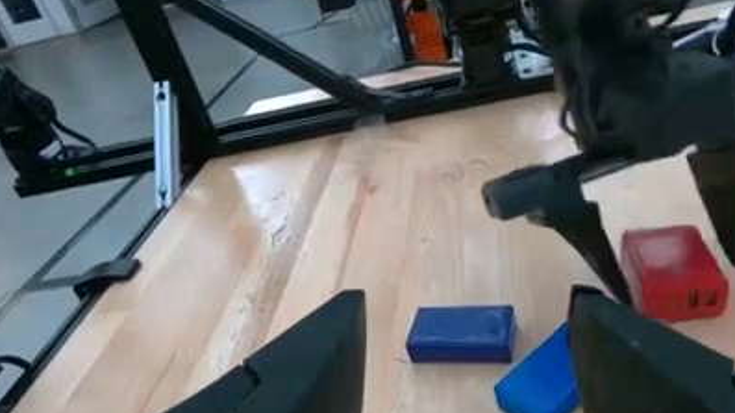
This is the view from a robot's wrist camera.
Give an estimate of the distance between pixel 371,112 and pixel 660,39. Answer in inches. Format: JSON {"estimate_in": 16.7}
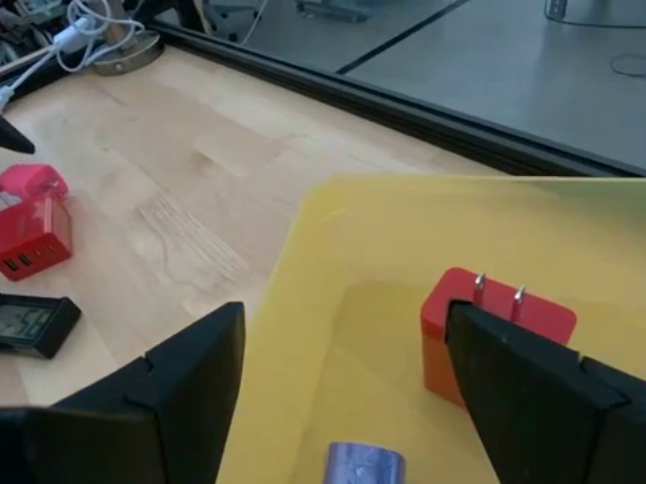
Give an estimate of the distance between pixel 242,226 and pixel 194,171. Answer in inches. Format: JSON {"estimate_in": 3.6}
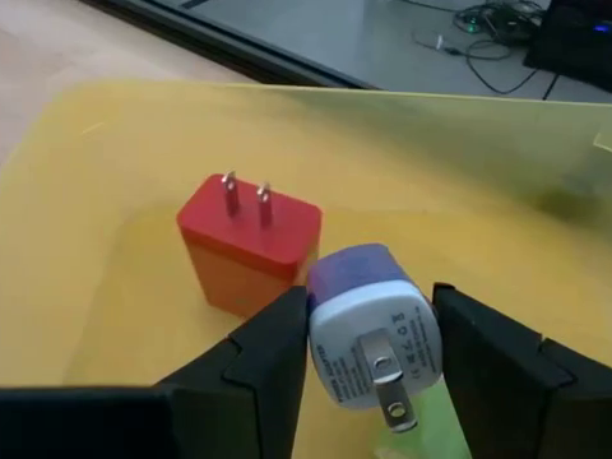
Give an estimate of the distance between pixel 230,43 and pixel 115,117. Answer in inches. Format: JSON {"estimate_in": 5.5}
